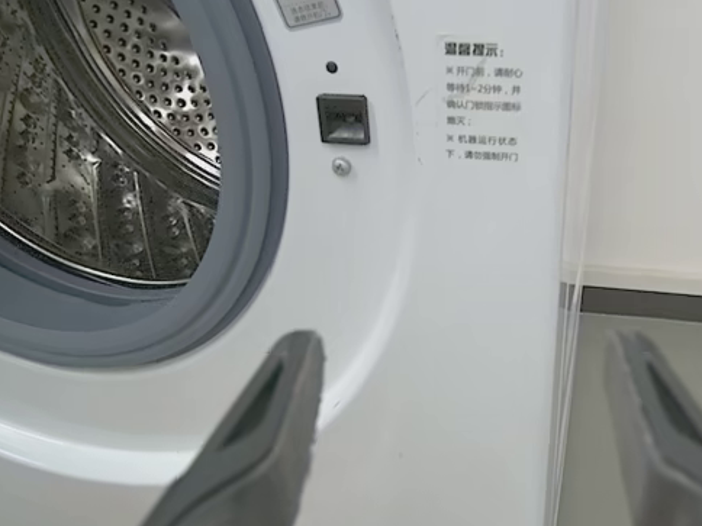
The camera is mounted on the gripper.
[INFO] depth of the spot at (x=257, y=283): 39.0cm
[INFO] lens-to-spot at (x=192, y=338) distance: 42.3cm
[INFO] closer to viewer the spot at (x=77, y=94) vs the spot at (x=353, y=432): the spot at (x=353, y=432)
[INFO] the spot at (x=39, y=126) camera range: 68.9cm
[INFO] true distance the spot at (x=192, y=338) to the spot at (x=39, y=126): 36.4cm
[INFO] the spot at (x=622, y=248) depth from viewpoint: 92.3cm
